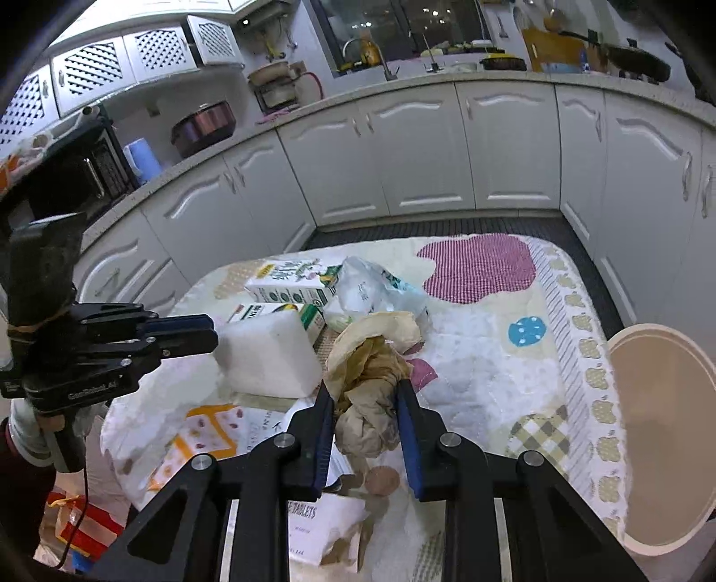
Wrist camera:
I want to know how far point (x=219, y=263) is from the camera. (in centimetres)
93.4
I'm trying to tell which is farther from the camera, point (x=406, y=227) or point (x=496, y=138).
point (x=406, y=227)
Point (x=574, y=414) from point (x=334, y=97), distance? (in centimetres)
139.4
